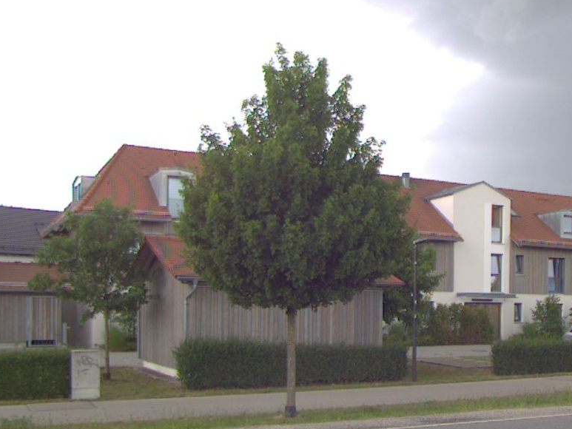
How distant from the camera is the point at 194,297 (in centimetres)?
2037

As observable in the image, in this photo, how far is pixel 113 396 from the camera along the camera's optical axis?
16.7 m

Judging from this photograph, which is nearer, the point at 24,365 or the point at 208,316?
the point at 24,365

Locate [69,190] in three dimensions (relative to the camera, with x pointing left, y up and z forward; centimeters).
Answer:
(1132, 112, 4039)

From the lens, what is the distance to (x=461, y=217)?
42.8 meters

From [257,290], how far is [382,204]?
8.99 ft

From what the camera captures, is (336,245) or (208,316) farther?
(208,316)

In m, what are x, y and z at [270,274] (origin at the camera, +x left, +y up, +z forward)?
(0.27, -1.03, 13.26)

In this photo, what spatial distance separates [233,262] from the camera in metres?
13.3

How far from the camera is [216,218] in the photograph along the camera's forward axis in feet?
42.4

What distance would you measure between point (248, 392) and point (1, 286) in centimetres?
1866

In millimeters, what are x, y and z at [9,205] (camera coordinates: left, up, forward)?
(23431, 573, 65877)

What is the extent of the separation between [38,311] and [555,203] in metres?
35.2

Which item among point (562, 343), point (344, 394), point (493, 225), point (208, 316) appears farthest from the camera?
point (493, 225)

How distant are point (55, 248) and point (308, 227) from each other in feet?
37.8

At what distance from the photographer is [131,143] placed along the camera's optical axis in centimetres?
4012

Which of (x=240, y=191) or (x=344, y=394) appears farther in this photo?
(x=344, y=394)

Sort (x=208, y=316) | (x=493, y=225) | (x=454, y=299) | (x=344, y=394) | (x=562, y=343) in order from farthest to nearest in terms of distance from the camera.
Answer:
(x=493, y=225) → (x=454, y=299) → (x=562, y=343) → (x=208, y=316) → (x=344, y=394)

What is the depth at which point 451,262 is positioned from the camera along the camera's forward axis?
4233 cm

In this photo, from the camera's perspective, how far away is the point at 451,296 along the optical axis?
128ft

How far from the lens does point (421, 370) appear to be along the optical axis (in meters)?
24.5

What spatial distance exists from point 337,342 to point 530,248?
27.8m

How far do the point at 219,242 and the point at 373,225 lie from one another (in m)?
2.72
